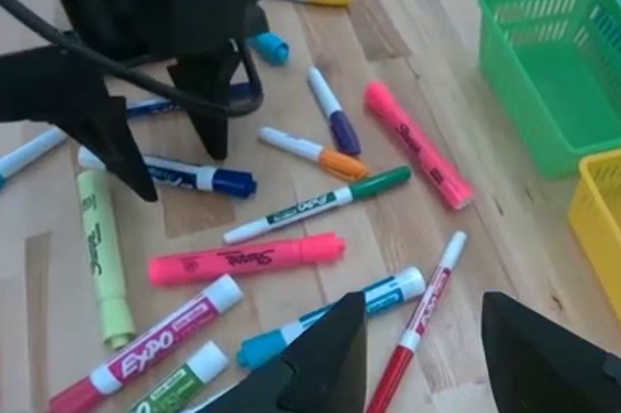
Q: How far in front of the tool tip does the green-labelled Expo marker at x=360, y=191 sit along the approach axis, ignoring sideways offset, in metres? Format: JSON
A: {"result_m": 0.236}
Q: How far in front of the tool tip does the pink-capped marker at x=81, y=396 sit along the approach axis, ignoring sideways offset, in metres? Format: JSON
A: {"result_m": 0.122}
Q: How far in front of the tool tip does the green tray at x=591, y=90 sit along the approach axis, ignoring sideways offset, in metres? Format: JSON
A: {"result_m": 0.331}
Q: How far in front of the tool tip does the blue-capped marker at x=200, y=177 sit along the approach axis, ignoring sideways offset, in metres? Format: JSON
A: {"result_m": 0.232}
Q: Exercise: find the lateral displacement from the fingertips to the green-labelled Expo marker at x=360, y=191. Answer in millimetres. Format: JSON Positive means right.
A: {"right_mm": -21}
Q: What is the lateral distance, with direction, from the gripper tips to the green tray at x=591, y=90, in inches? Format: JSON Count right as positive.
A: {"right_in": 6.7}
